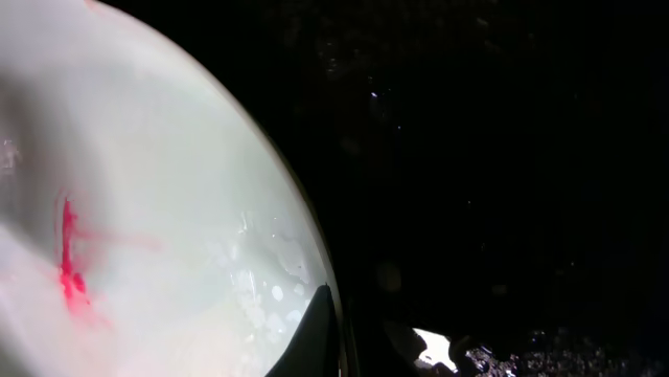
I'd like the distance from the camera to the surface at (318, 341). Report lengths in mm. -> 64 mm.
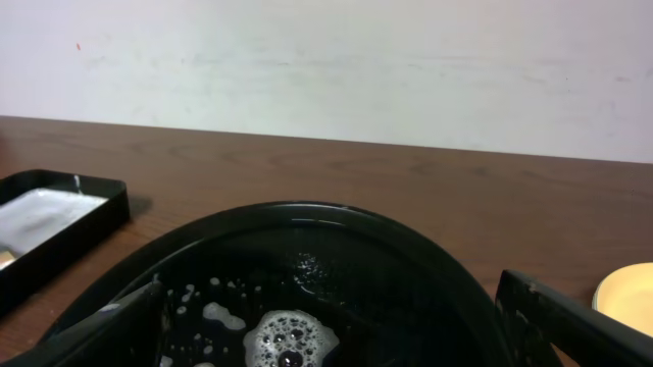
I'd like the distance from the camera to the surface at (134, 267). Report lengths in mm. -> 321 mm.
